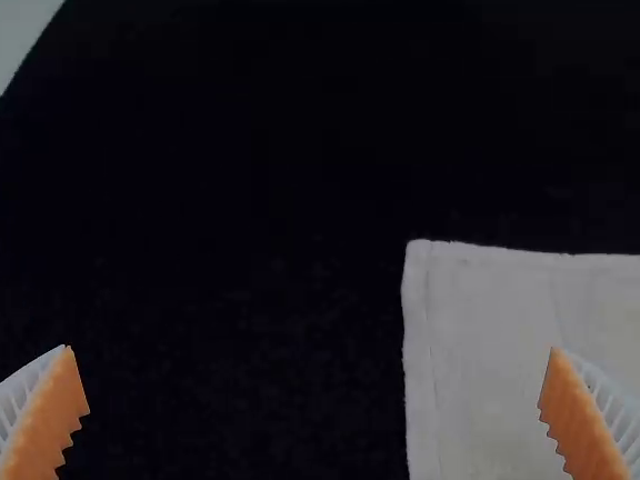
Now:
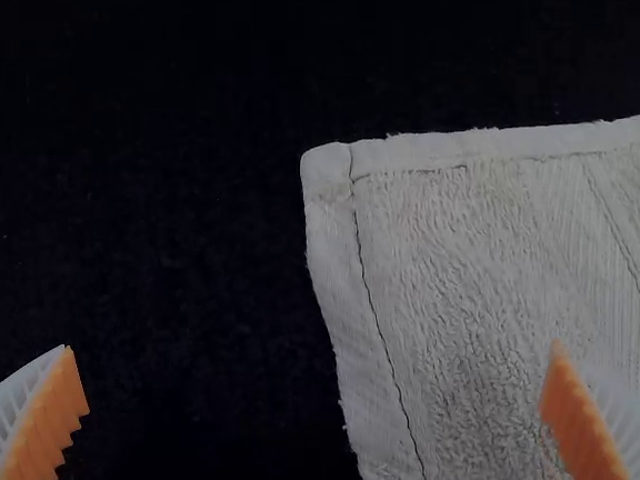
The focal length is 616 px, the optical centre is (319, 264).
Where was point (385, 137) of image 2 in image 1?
[449, 241]
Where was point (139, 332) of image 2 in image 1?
[313, 303]
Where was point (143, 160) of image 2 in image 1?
[328, 225]
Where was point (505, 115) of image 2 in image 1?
[513, 242]
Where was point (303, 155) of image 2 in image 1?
[408, 243]
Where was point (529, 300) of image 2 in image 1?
[502, 329]
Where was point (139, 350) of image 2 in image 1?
[311, 310]
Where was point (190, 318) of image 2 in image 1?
[340, 301]
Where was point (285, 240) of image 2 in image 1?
[392, 278]
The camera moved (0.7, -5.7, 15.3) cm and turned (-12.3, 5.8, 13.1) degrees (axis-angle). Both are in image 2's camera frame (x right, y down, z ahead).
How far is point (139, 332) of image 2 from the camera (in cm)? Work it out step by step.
Same point in image 1: (313, 303)
Lens distortion: too large to triangulate
Depth ≈ 14.0 cm
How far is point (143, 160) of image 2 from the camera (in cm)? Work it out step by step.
Same point in image 1: (328, 225)
Lens distortion: too large to triangulate
Depth ≈ 15.7 cm
